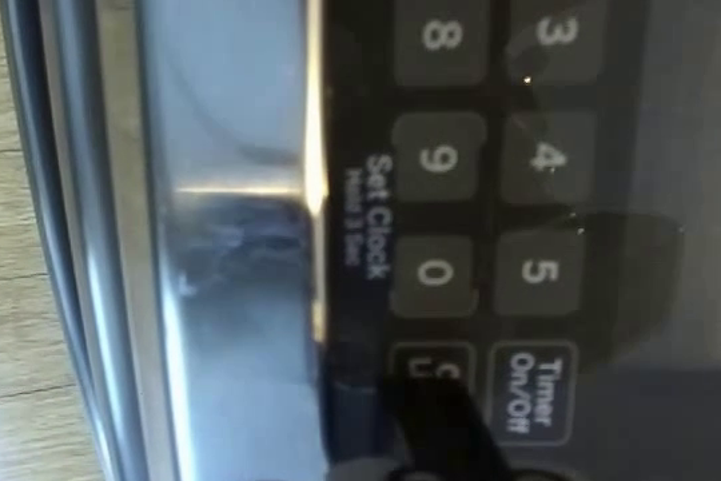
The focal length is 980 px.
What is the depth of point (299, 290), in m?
0.160
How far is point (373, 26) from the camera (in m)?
0.147
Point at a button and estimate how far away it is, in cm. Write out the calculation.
Pixel: (438, 12)
Opposite edges: (395, 36), (489, 36)
Size in the image = 489 − 395 = 94 px
Real size ≈ 1.4 cm
Depth = focal length × real size / size in the image = 980 × 1.4 / 94 = 14.6 cm
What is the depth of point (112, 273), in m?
0.271
